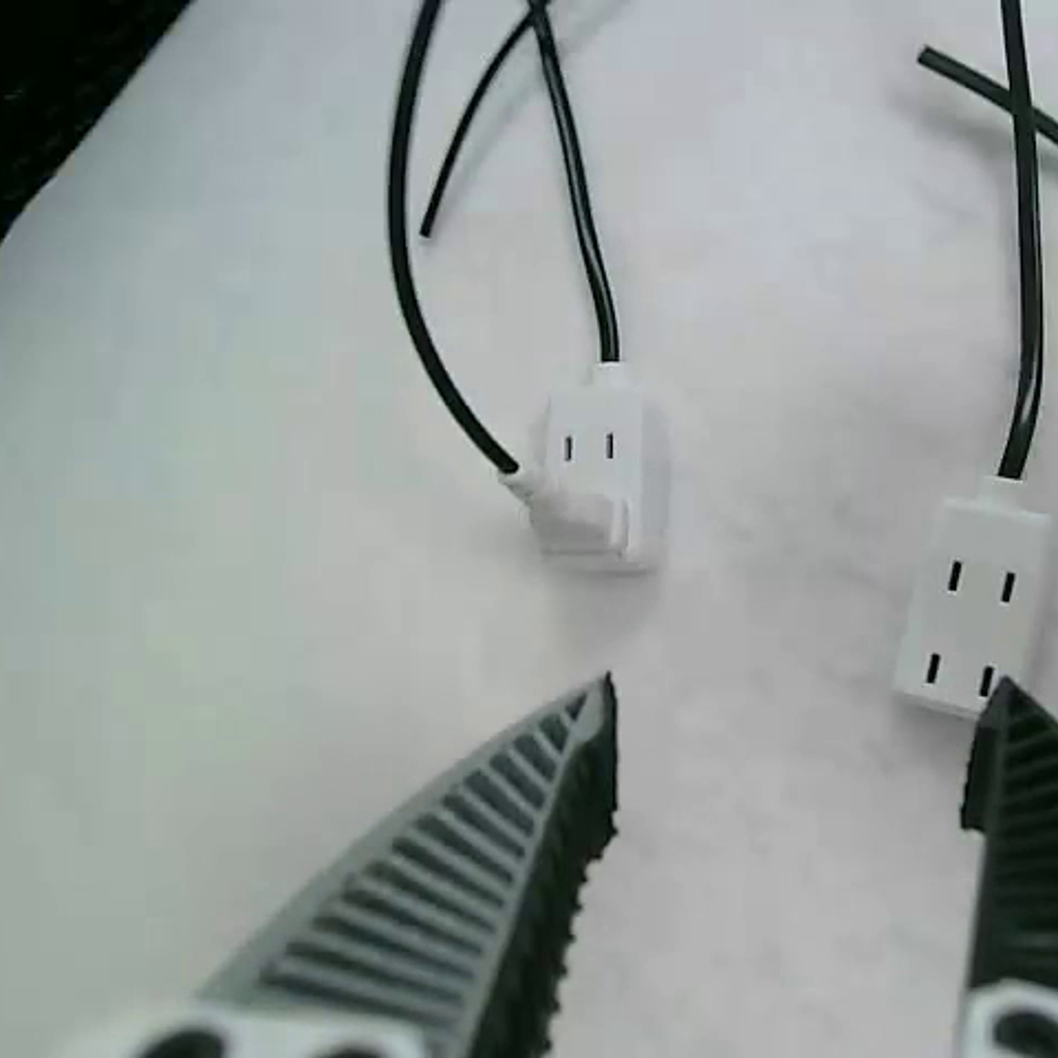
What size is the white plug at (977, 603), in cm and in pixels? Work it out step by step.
Real span ~ 5.7 cm
Endpoints: (952, 713), (1006, 479)
Span in pixels = sqrt((1006 - 952)**2 + (713 - 479)**2) = 240 px
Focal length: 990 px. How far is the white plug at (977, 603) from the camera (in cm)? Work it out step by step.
Depth = focal length * real span / span in pixels = 990 * 5.7 / 240 = 23.5 cm
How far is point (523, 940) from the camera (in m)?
0.088
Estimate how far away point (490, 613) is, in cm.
28.6
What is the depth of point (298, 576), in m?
0.313
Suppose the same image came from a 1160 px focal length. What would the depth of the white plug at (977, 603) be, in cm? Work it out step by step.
Depth = focal length * real span / span in pixels = 1160 * 5.7 / 240 = 27.6 cm
